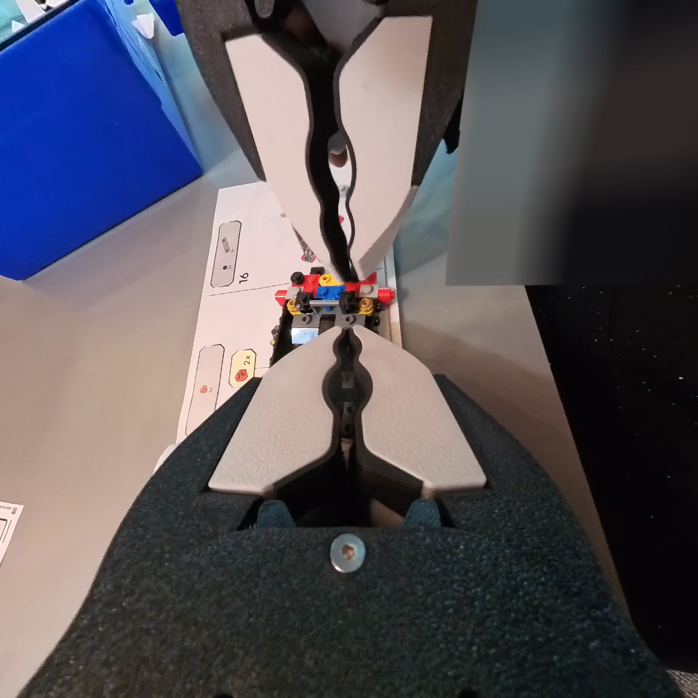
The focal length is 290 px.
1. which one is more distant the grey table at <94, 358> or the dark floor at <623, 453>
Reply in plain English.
Depth comparison of the grey table at <94, 358> and the dark floor at <623, 453>: the farther is the grey table.
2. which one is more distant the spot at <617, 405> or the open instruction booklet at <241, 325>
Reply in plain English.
Depth comparison of the spot at <617, 405> and the open instruction booklet at <241, 325>: the farther is the open instruction booklet at <241, 325>.
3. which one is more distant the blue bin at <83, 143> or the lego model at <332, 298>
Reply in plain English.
Depth comparison of the blue bin at <83, 143> and the lego model at <332, 298>: the farther is the blue bin.
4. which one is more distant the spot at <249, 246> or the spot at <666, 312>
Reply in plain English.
Depth comparison of the spot at <249, 246> and the spot at <666, 312>: the farther is the spot at <249, 246>.
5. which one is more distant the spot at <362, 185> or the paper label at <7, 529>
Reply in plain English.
Depth comparison of the spot at <362, 185> and the paper label at <7, 529>: the farther is the paper label at <7, 529>.
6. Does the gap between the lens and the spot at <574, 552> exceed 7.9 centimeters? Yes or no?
no
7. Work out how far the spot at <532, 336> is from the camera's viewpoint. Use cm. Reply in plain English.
Looking through the camera, the spot at <532, 336> is about 14 centimeters away.
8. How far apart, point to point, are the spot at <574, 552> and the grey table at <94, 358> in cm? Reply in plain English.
Measured in 3D, the distance from the spot at <574, 552> to the grey table at <94, 358> is 26 centimeters.
